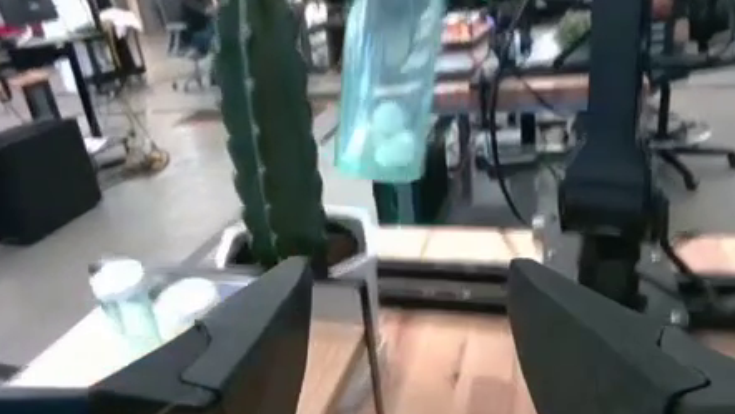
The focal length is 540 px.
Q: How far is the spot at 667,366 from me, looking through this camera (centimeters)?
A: Roughly 7 centimeters.
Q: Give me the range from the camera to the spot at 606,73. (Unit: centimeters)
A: Roughly 46 centimeters.
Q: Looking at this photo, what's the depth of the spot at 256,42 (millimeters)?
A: Roughly 337 millimeters.
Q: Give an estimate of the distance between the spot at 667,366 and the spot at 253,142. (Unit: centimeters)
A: Roughly 33 centimeters.
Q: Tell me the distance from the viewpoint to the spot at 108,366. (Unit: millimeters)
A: Roughly 323 millimeters.
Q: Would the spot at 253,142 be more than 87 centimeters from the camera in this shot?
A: No.
